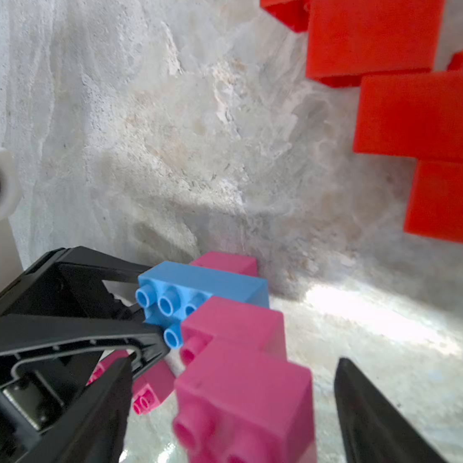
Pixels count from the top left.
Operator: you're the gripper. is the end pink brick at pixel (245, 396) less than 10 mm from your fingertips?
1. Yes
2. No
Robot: 2
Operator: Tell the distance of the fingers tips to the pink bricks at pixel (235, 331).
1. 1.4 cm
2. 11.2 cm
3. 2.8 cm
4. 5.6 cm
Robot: 1
